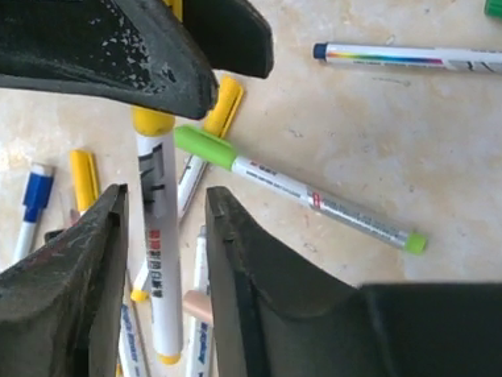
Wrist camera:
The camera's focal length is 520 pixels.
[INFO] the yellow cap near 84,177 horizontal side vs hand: Left
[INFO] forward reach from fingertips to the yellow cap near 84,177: 11 cm
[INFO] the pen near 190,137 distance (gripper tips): 14 cm
